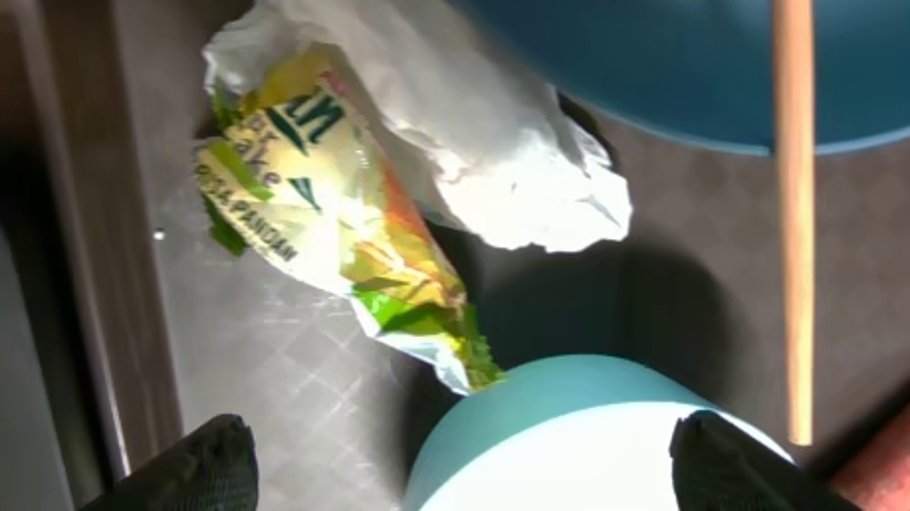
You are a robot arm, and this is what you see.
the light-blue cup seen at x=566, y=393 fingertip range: 7 centimetres
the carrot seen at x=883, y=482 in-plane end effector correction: right by 14 centimetres, down by 10 centimetres
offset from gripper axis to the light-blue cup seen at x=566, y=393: right by 3 centimetres, down by 4 centimetres
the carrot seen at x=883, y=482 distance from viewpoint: 21 centimetres
